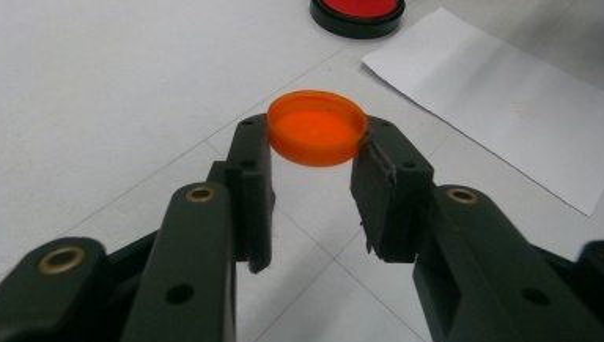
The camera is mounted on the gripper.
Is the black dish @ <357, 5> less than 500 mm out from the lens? Yes.
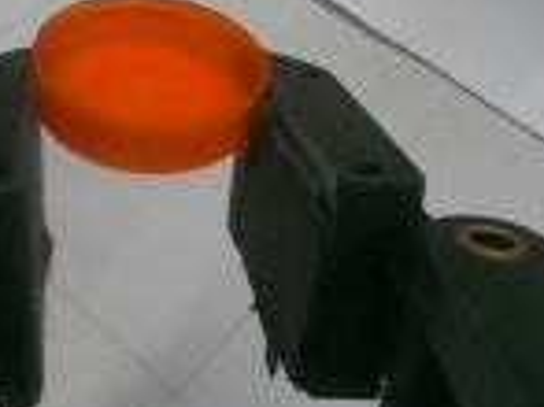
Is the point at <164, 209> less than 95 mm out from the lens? No.
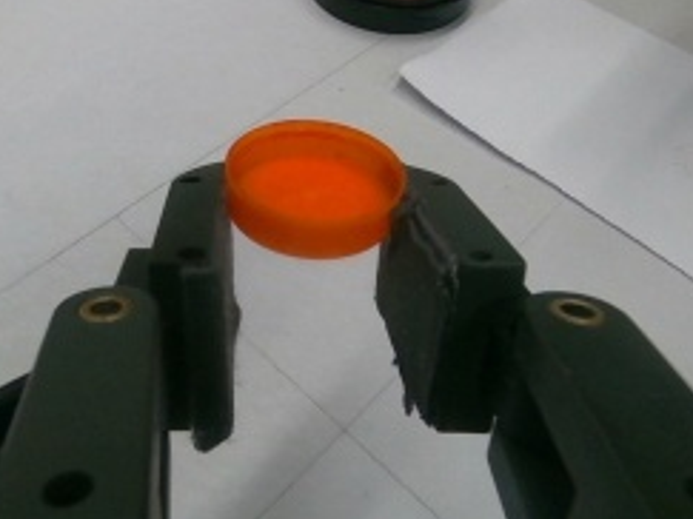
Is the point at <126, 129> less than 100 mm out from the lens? No.
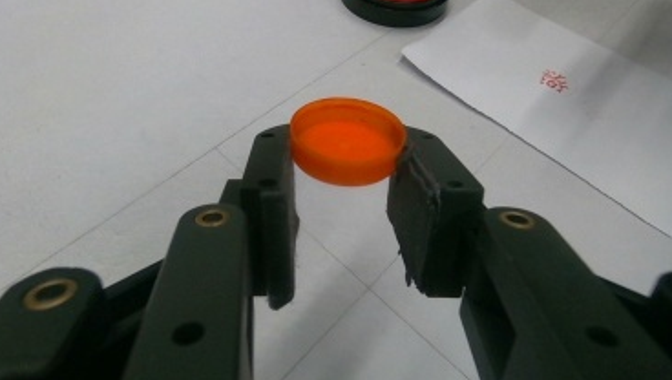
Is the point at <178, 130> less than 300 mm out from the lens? Yes.
